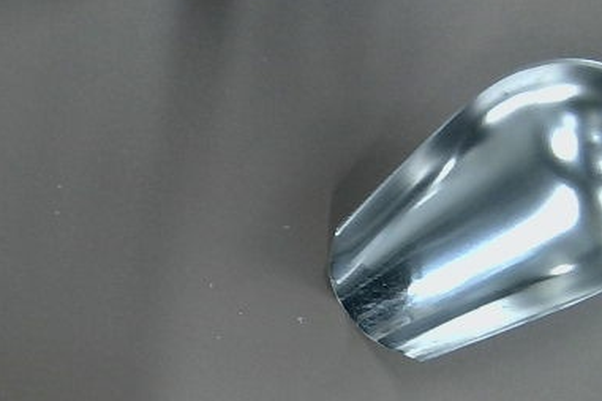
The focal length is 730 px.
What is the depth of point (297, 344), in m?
0.335
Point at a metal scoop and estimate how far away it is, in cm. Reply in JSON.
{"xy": [545, 193], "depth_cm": 31.3}
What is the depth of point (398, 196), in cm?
31.1
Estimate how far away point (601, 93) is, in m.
0.304
